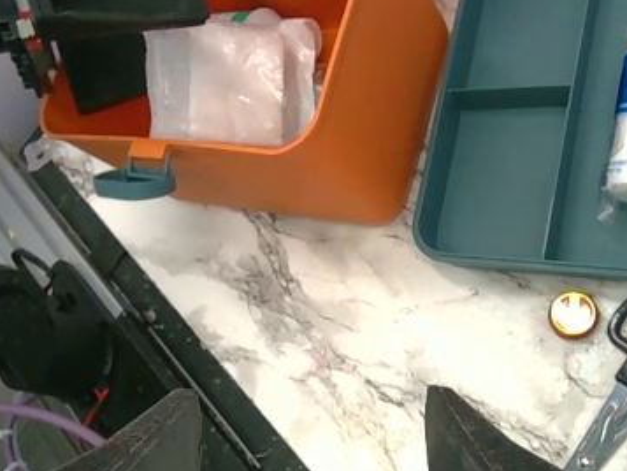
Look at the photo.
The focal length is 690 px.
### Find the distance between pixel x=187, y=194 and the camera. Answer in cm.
51

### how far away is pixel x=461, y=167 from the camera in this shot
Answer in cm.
43

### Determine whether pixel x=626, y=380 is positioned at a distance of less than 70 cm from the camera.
Yep

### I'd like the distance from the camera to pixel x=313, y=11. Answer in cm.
51

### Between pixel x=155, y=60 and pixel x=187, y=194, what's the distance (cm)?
10

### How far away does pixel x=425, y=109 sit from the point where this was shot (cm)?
44

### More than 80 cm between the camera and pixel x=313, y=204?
Nope

